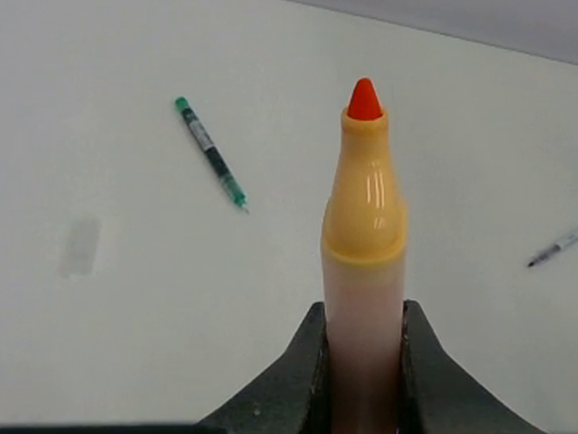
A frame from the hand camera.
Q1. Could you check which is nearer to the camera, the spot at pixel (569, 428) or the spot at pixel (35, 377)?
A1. The spot at pixel (35, 377)

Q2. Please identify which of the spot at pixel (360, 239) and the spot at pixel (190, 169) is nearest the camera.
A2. The spot at pixel (360, 239)

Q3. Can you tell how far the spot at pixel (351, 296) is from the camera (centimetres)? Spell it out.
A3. Ten centimetres

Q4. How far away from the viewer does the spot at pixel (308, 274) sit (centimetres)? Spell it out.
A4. Forty-five centimetres

